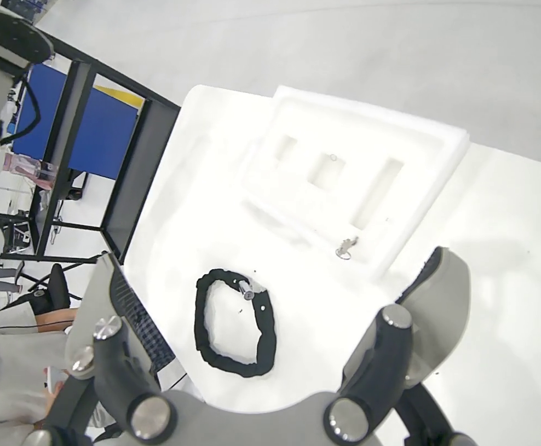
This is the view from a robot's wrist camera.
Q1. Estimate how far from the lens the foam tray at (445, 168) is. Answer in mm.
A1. 306 mm

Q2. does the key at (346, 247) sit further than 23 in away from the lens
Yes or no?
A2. no

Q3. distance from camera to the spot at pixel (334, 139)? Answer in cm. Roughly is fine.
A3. 40 cm

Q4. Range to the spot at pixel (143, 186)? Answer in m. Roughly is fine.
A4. 1.20 m

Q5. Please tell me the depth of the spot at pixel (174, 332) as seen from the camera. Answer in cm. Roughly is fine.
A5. 59 cm

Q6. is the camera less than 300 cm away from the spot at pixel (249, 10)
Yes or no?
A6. yes

